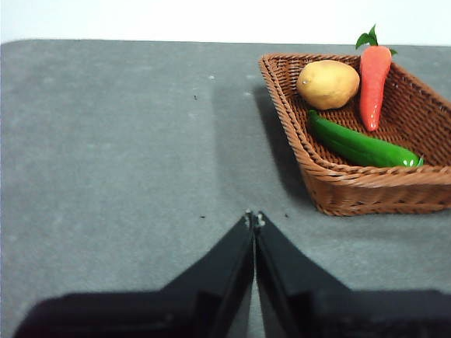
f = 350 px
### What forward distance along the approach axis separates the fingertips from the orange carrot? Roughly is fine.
About 13in

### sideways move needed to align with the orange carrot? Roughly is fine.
6in to the right

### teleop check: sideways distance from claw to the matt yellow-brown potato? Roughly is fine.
4in to the right

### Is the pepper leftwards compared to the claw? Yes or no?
No

